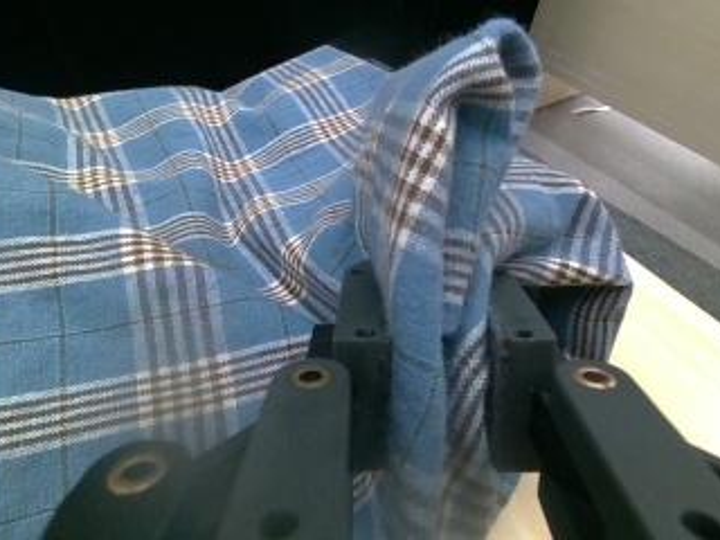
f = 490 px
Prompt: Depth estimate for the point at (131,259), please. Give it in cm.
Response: The depth is 13.2 cm.

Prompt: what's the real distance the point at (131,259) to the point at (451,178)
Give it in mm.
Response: They're about 94 mm apart.

